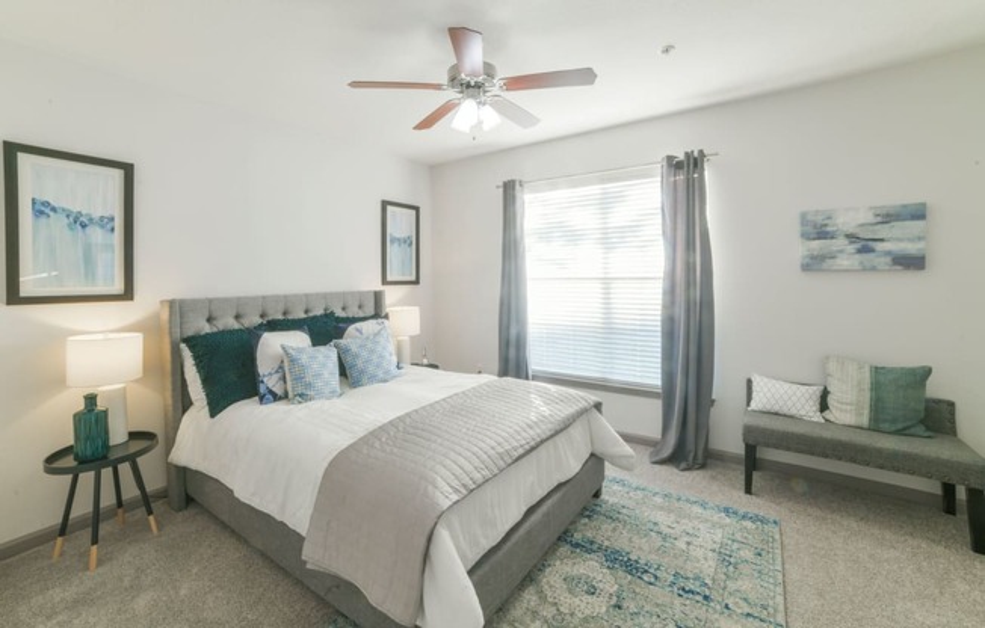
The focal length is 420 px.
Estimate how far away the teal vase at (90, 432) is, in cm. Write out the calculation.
Edge pixels: (90, 392), (91, 462)
True size ~ 36.2 cm
Apparent size = sqrt((91 - 90)**2 + (462 - 392)**2) = 70 px
Depth = focal length * true size / apparent size = 420 * 36.2 / 70 = 217.2 cm
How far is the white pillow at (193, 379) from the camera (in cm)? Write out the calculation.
Edge pixels: (182, 342), (201, 408)
True size ~ 42.3 cm
Apparent size = sqrt((201 - 182)**2 + (408 - 342)**2) = 69 px
Depth = focal length * true size / apparent size = 420 * 42.3 / 69 = 257.5 cm
